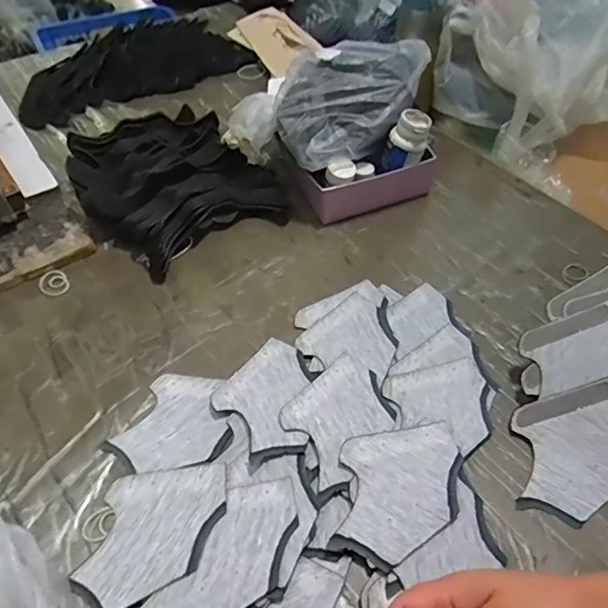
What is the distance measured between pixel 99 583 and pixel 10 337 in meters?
0.299

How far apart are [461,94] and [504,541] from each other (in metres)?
0.656

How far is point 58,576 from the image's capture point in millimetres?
425

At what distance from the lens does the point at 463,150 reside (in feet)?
2.562

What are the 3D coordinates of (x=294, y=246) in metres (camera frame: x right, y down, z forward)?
(-0.012, -0.075, 0.681)

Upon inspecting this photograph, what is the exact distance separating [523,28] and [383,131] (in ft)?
0.838

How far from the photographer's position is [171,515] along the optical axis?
446 millimetres

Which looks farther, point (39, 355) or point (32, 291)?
point (32, 291)

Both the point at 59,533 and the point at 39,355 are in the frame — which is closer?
the point at 59,533

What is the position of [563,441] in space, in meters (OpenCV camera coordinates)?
(0.241, 0.128, 0.475)

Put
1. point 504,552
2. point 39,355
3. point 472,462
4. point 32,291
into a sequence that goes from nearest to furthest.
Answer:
point 504,552 → point 472,462 → point 39,355 → point 32,291

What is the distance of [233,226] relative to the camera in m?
0.708

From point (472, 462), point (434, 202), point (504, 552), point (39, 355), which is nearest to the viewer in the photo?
point (504, 552)

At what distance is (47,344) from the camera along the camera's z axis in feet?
1.920

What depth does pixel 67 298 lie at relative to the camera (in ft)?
2.086

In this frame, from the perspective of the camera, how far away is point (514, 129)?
81.5cm

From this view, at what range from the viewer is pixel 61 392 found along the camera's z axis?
548mm

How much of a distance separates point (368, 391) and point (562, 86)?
0.519 metres

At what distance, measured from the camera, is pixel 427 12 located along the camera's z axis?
0.776m

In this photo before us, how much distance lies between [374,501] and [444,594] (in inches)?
4.67

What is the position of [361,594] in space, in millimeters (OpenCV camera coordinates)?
(45, 226, 403)

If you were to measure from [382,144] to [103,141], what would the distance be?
38.7cm

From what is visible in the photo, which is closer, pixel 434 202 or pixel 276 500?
pixel 276 500
